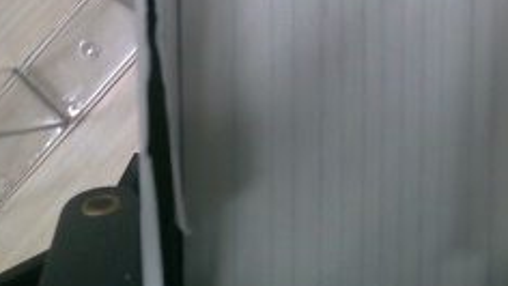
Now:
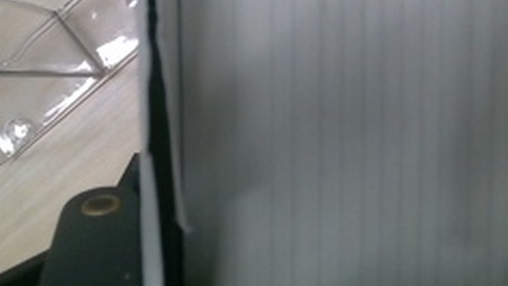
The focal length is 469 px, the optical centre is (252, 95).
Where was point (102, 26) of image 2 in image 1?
[64, 76]
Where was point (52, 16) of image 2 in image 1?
[13, 74]
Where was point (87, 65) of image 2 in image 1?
[51, 117]
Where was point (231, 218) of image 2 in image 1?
moved
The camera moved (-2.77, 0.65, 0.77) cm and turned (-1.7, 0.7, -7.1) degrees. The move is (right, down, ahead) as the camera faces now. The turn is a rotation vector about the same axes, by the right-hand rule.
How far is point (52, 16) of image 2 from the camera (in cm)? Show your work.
In image 1: (13, 74)
Lens distortion: small
With the camera's turn undone = (13, 74) rotated by (1.7, -0.7, 7.1) degrees = (10, 30)
Parallax in x = 10 - 52 = -42 px
Pixels from centre = 10 - 252 = -242 px
Depth = (focal length * move right - pixels from centre * move ahead) / parallax = (469 * (-2.77) - (-242) * 0.77) / (-42) = (-1299.13 - (-186.34)) / (-42) = -1112.79 / (-42) = 26.5 cm
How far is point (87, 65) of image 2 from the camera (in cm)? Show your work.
In image 1: (51, 117)
Lens distortion: small
With the camera's turn undone = (51, 117) rotated by (1.7, -0.7, 7.1) degrees = (44, 78)
Parallax in x = 44 - 87 = -43 px
Pixels from centre = 44 - 252 = -208 px
Depth = (focal length * move right - pixels from centre * move ahead) / parallax = (469 * (-2.77) - (-208) * 0.77) / (-43) = (-1299.13 - (-160.16)) / (-43) = -1138.97 / (-43) = 26.5 cm
